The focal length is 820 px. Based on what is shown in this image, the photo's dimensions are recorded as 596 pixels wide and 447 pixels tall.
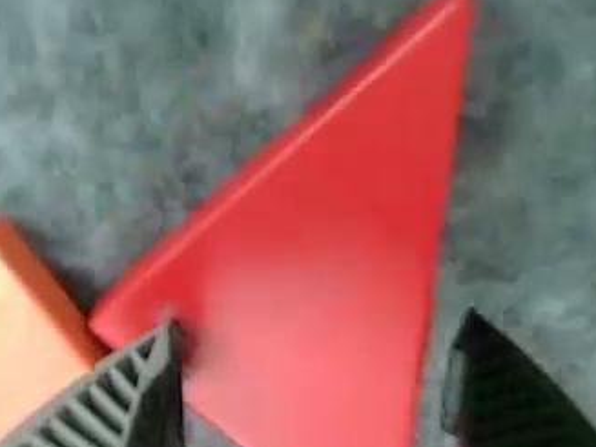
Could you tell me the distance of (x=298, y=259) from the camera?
11.3 centimetres

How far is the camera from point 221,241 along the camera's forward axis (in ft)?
0.366

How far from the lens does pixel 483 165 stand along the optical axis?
0.116 m

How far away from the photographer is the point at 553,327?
5.10 inches

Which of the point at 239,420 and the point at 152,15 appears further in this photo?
the point at 239,420

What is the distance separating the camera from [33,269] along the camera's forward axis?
114 millimetres

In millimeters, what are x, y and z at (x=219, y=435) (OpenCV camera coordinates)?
(-13, 34, 133)

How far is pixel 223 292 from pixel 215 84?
0.095 feet

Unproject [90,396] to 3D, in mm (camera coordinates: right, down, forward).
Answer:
(-27, 22, 105)

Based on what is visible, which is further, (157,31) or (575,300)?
(575,300)

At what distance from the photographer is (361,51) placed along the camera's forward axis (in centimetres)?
10.6

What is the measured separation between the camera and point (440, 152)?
0.107m

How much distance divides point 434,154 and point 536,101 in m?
0.017

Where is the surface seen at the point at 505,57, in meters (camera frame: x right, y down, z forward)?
(0.027, -0.022, 0.109)

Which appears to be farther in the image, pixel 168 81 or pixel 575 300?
pixel 575 300

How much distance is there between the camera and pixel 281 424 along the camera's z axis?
0.124m

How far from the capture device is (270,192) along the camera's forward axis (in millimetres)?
109

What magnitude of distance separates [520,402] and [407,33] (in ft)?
0.158

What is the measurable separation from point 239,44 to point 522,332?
63 mm

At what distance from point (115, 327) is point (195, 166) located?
26 millimetres
